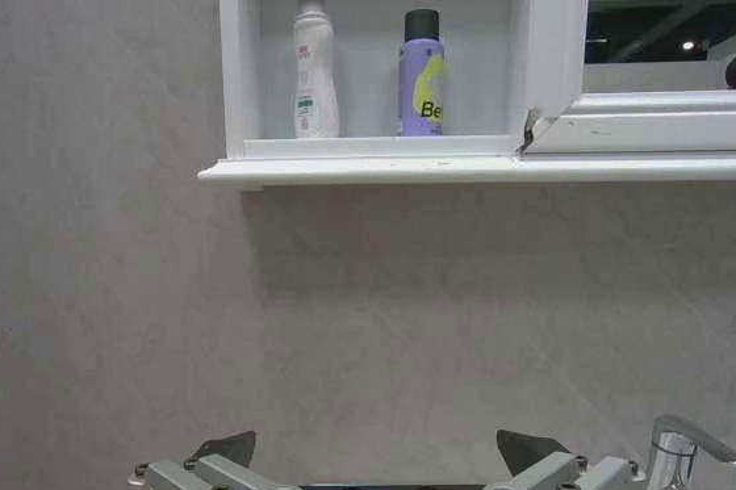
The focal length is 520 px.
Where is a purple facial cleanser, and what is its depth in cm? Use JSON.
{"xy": [422, 51], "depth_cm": 49.4}
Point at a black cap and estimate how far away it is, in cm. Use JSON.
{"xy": [422, 20], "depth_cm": 49.2}
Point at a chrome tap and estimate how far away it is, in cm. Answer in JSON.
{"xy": [677, 439], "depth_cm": 51.8}
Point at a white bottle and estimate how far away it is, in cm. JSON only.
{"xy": [317, 111], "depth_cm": 51.1}
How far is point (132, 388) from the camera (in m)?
0.671
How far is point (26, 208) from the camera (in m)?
0.636
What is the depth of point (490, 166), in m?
0.462
